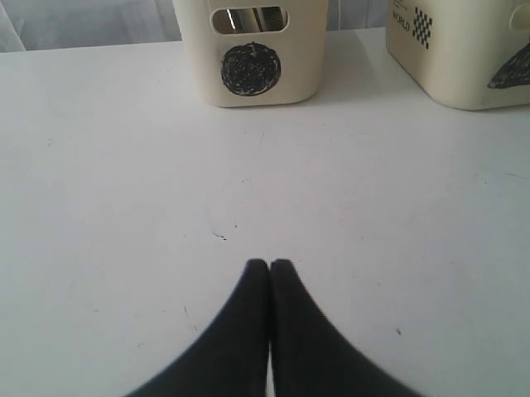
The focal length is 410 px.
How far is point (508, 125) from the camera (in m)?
0.429
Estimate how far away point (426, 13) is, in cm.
45.3
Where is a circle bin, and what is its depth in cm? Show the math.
Location: (254, 53)
Edge pixels: (186, 53), (323, 53)
Apparent size = 323 - 186 = 137 px
Physical size ≈ 15.5 cm
Depth = focal length · physical size / apparent size = 410 · 15.5 / 137 = 46.4 cm
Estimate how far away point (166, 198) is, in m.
0.374
